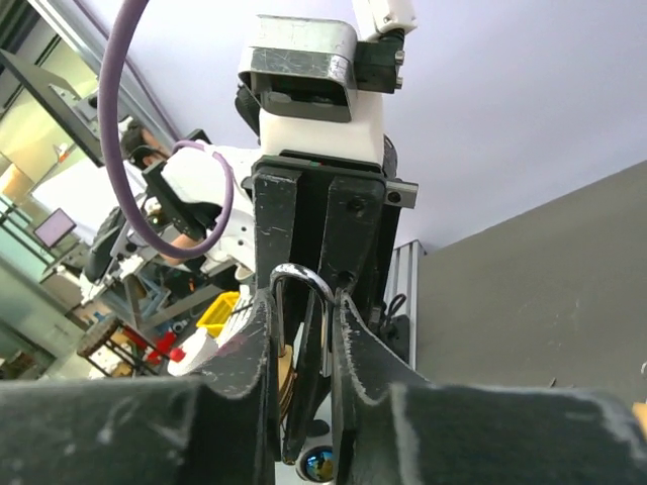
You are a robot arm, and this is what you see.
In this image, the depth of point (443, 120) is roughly 66 cm.
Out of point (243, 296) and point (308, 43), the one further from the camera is point (243, 296).
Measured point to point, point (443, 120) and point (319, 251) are 55 cm apart.
